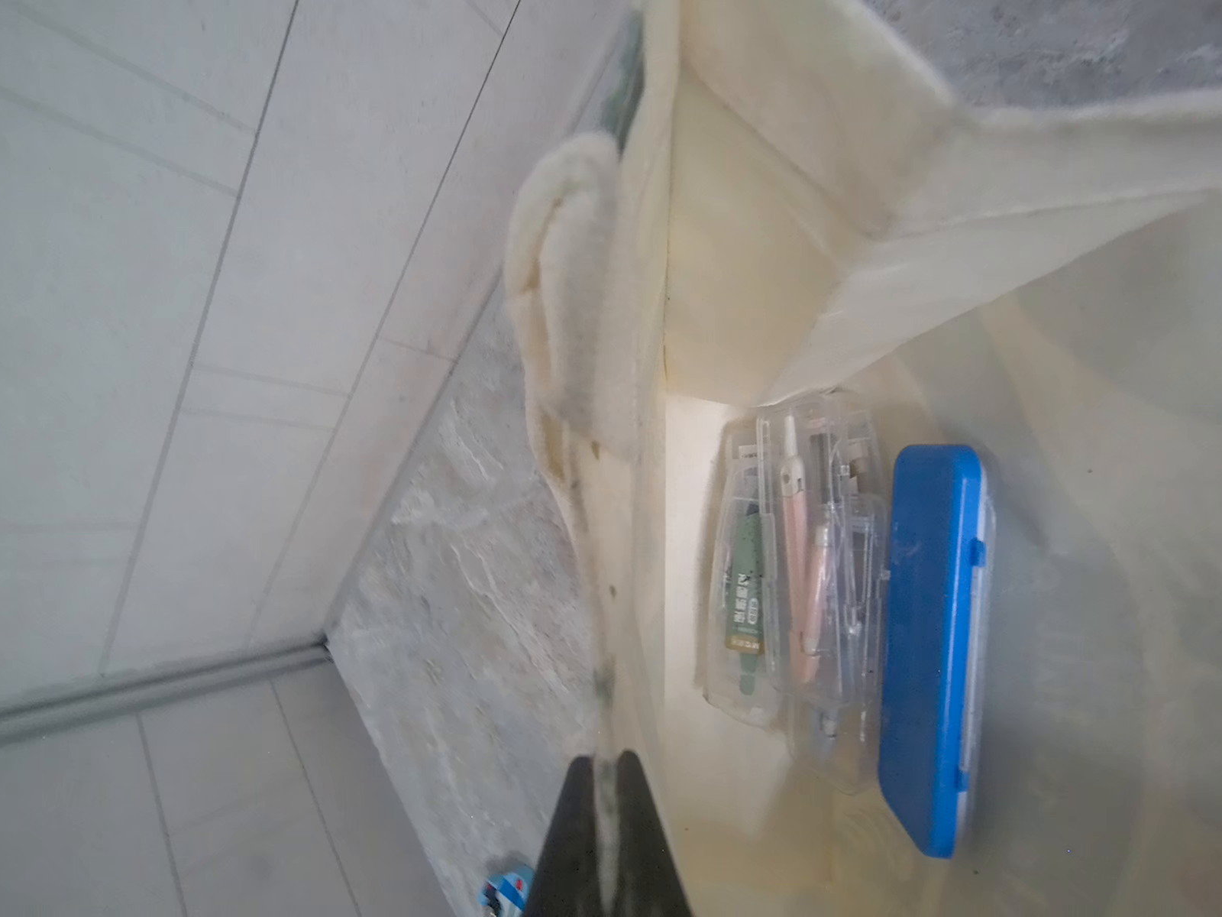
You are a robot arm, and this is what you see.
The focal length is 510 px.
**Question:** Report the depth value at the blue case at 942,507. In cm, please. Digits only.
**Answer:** 23.7

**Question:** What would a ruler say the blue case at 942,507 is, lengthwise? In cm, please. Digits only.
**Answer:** 18.0

